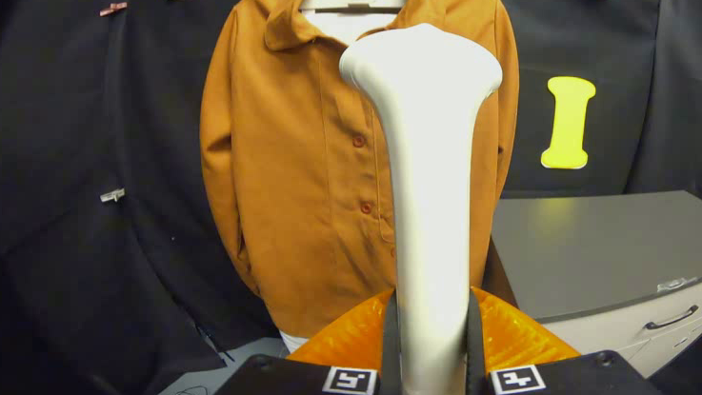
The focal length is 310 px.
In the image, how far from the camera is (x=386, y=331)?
10.8cm

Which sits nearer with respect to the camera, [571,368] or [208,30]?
[571,368]

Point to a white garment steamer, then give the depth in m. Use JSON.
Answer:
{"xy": [429, 185], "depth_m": 0.117}

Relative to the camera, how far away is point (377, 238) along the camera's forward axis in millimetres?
415

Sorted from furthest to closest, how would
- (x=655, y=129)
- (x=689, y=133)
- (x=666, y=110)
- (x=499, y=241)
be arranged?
(x=655, y=129) → (x=666, y=110) → (x=689, y=133) → (x=499, y=241)

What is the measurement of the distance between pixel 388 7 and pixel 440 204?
1.142 ft

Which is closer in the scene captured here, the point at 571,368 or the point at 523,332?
the point at 571,368

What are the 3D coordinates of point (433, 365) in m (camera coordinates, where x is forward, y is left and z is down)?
(0.113, -0.029, 0.084)

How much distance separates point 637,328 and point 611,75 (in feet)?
2.794

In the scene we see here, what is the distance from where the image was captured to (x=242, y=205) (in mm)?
420

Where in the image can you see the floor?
(200, 394)

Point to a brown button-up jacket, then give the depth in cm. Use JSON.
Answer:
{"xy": [295, 166], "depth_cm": 40.3}

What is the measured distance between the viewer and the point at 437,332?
114 millimetres

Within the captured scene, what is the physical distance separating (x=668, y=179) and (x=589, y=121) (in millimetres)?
405

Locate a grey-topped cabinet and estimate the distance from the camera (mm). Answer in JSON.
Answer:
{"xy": [619, 243], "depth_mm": 316}

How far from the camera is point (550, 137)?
0.739 metres

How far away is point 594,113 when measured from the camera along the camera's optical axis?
684 mm

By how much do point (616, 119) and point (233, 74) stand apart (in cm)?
103.0

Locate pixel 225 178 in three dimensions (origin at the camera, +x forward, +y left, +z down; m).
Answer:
(0.418, 0.181, -0.025)

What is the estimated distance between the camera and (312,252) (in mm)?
440

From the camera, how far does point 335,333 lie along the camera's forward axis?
0.109 m
